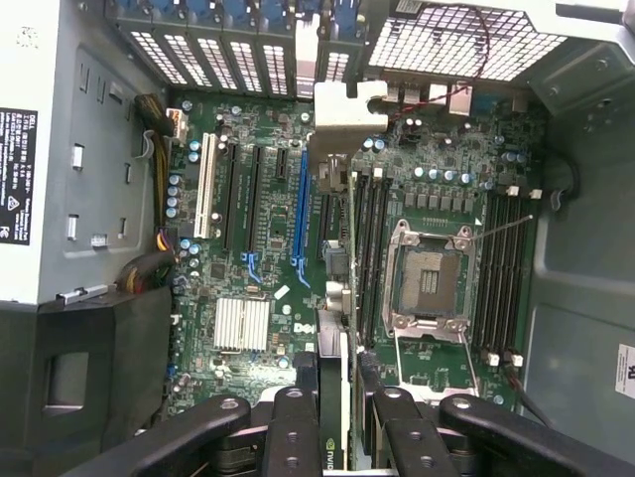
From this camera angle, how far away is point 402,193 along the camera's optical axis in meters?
0.337

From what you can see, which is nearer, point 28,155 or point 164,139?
point 28,155

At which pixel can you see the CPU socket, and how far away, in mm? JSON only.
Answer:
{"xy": [430, 280], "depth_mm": 338}

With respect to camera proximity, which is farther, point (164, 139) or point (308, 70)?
point (164, 139)

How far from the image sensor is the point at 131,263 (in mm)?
268

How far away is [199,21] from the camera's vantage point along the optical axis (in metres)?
0.221

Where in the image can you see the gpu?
(344, 298)

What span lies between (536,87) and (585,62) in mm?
50

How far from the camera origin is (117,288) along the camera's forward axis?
262 millimetres

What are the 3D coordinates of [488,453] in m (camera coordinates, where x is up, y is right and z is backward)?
(-0.054, 0.044, -0.099)

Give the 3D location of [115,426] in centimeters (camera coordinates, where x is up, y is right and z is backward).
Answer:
(-10.9, -12.0, -23.0)

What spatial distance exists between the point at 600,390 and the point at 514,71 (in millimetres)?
229

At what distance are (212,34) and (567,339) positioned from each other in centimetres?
32.6

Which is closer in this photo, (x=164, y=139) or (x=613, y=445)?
(x=613, y=445)

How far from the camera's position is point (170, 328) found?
33.1 cm

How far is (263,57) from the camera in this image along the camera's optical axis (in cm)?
25.4

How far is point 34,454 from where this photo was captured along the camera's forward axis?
195 millimetres

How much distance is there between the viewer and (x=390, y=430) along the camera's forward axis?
93 mm

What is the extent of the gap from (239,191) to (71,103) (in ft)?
0.481
